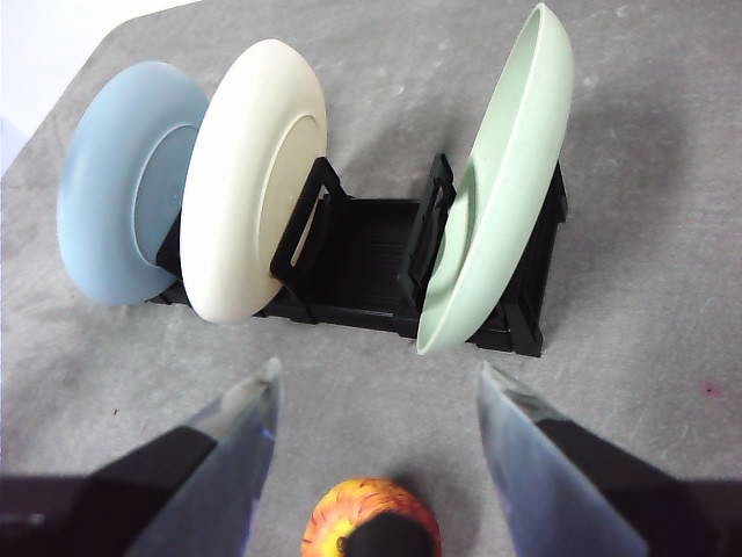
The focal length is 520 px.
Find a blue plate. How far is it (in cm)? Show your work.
Pixel: (122, 185)
Edges: (104, 301), (149, 62)
Apparent span = √((149 − 104)² + (301 − 62)²) = 243 px
True span ≈ 18.5 cm
Distance = focal length × true span / apparent span = 520 × 18.5 / 243 = 39.6 cm
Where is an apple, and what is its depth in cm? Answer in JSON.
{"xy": [356, 499], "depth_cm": 27.2}
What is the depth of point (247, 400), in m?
0.105
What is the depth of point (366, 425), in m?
0.360
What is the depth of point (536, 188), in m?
0.219
